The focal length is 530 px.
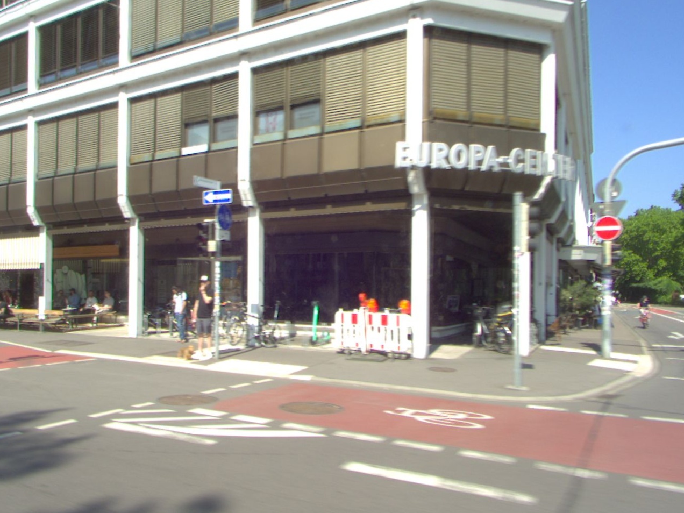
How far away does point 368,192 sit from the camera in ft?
43.3

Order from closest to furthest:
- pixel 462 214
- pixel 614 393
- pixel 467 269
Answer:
1. pixel 614 393
2. pixel 462 214
3. pixel 467 269

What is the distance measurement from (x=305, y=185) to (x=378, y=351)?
441 centimetres

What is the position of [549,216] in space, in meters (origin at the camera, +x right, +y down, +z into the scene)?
(6.28, -1.15, 16.87)

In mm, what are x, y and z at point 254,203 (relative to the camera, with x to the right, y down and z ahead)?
(-2408, -1397, 14374)

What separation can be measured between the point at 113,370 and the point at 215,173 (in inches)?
251

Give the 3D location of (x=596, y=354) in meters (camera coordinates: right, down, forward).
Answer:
(6.91, 2.60, 15.11)

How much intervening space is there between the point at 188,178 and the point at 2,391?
8579 mm

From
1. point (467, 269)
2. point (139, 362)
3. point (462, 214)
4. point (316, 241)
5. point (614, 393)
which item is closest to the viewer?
point (614, 393)

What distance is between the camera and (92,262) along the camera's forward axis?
24804 millimetres

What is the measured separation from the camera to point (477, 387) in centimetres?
928

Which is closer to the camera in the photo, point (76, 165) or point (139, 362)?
point (139, 362)

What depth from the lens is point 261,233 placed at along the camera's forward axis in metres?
14.6

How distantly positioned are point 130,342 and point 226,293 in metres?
4.74

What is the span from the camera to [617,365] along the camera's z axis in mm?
13051

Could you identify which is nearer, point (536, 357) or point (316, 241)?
point (536, 357)

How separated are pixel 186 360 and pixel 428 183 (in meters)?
6.79

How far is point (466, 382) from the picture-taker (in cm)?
972

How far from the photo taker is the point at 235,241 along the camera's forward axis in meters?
18.2

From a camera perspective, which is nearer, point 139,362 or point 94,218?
point 139,362

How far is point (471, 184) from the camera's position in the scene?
12754 mm

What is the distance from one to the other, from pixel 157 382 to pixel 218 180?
7034mm

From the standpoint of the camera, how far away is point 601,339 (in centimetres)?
2037
